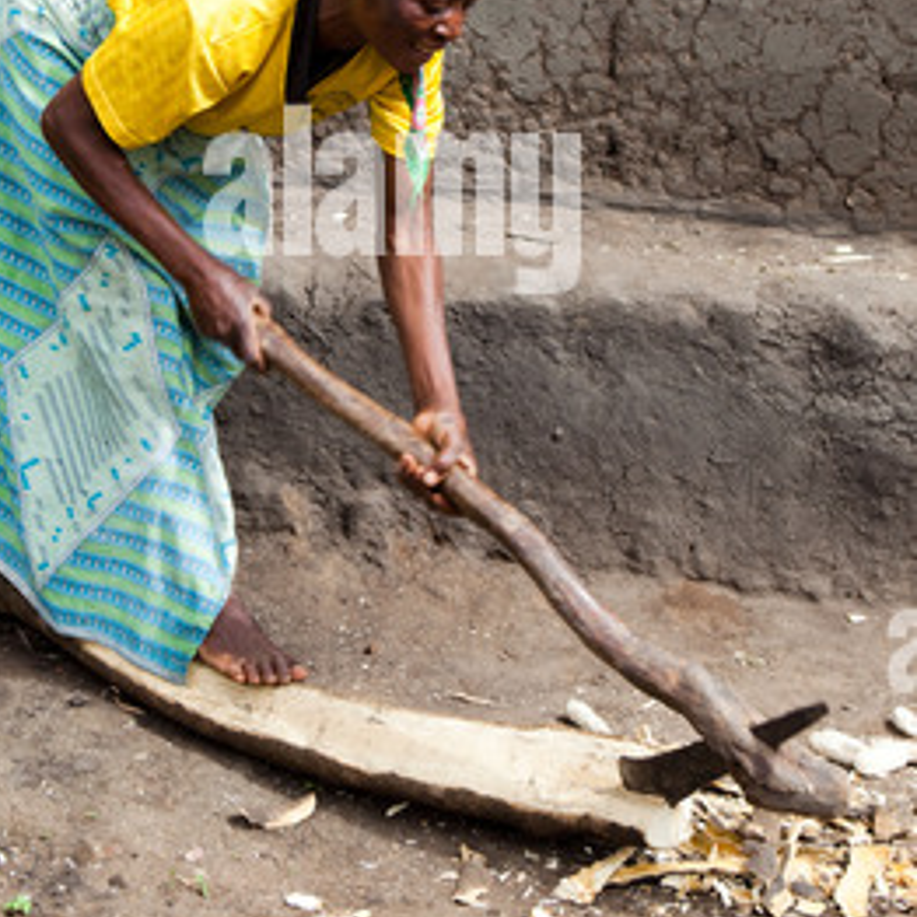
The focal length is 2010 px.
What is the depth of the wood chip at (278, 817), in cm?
328.1
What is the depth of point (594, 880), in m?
3.08
